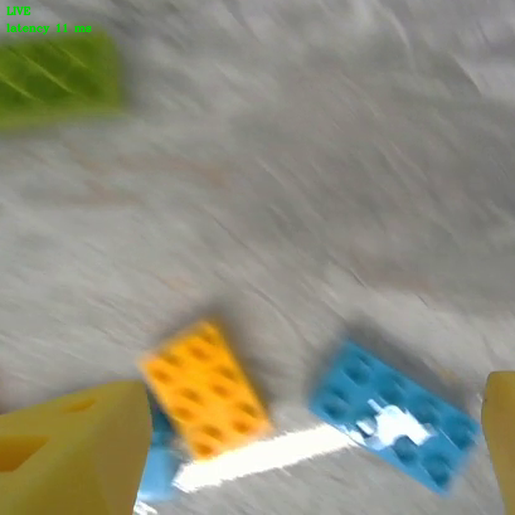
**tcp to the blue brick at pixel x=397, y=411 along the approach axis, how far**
Looks like 7.1 centimetres.

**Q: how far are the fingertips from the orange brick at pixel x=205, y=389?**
It measures 10.8 centimetres.

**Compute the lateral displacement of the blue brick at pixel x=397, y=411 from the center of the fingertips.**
Roughly 3.3 centimetres right.

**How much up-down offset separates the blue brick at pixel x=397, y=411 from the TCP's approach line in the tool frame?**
I'd say 8.0 centimetres down.

